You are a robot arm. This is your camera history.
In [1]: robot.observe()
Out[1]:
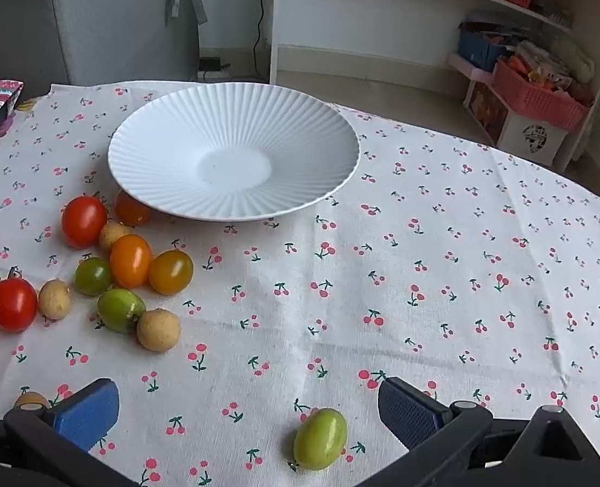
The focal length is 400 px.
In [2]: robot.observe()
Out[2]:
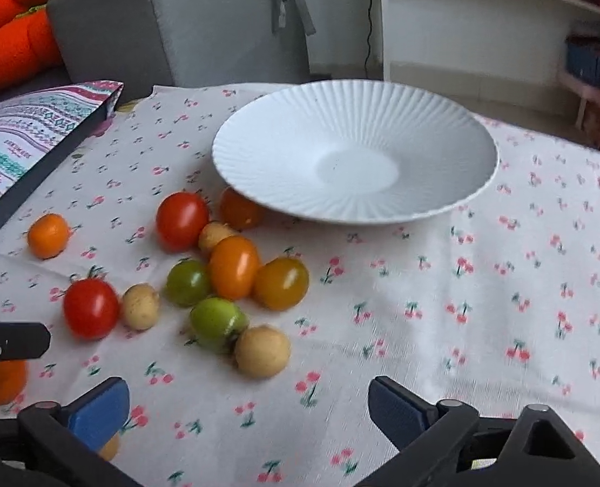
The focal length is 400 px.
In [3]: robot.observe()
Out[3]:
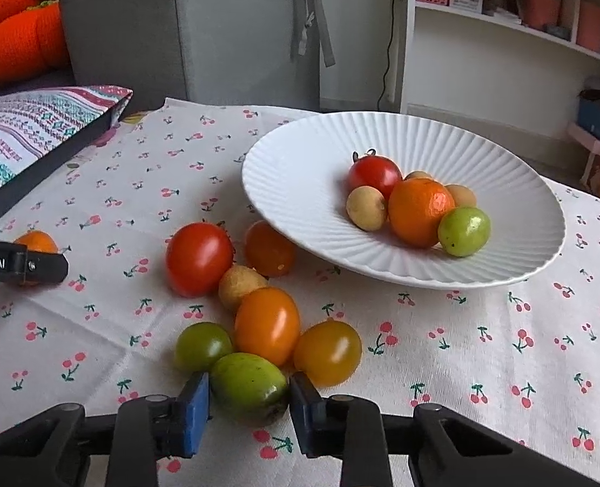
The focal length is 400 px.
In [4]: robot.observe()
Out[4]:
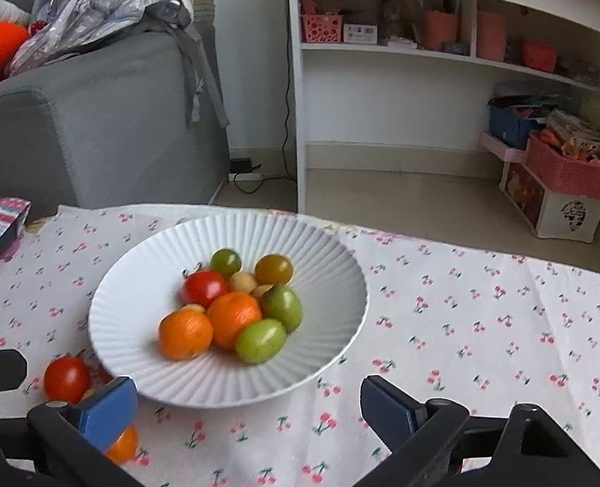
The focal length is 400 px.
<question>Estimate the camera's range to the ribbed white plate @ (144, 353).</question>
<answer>Around 26.1 centimeters</answer>
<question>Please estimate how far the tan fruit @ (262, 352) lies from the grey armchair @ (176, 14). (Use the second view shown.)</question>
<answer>Around 46.8 centimeters</answer>
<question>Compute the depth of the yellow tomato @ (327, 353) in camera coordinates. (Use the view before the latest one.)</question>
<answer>Around 16.7 centimeters</answer>
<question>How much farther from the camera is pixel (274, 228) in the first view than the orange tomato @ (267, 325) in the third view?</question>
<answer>14.5 centimeters</answer>
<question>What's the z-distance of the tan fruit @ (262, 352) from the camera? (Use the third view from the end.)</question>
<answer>Around 18.8 centimeters</answer>
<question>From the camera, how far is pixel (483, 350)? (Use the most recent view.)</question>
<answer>Around 29.9 centimeters</answer>
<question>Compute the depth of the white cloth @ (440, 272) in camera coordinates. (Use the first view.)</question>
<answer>Around 31.1 centimeters</answer>
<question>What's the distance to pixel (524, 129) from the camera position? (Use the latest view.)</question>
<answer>Around 105.4 centimeters</answer>
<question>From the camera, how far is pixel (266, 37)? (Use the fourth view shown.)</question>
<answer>Around 111.3 centimeters</answer>
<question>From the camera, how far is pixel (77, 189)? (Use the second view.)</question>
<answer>Around 35.5 centimeters</answer>
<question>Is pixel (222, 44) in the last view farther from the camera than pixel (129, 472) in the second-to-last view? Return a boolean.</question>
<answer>True</answer>
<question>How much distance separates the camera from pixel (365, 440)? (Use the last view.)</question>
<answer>Around 23.8 centimeters</answer>
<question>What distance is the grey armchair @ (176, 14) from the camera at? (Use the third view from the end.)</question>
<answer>Around 45.3 centimeters</answer>
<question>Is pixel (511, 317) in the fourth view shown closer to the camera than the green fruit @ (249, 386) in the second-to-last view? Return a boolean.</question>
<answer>False</answer>
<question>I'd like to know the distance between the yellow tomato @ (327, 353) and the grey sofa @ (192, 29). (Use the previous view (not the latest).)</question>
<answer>Around 41.2 centimeters</answer>
